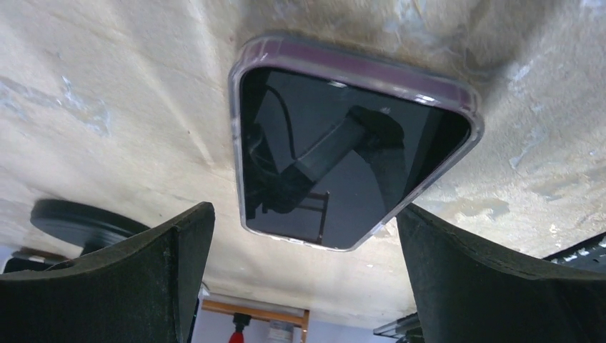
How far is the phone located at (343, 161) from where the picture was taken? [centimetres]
12.0 cm
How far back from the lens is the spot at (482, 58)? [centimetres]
8.1 cm
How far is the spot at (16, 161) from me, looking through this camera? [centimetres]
19.3 cm
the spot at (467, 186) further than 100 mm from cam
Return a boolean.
true
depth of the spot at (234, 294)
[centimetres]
58.0 cm
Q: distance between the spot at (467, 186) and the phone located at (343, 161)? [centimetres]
6.0 cm
